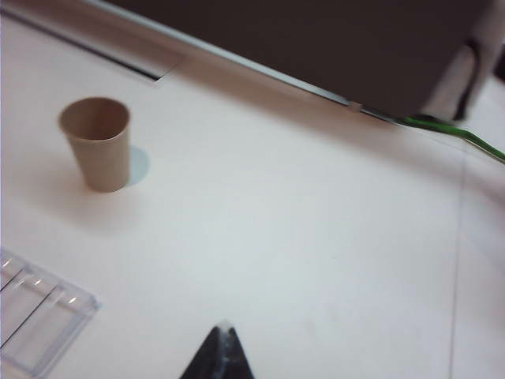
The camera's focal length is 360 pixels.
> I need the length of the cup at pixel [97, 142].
10.7 cm.
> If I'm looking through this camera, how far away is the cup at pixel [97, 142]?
36.5 cm.
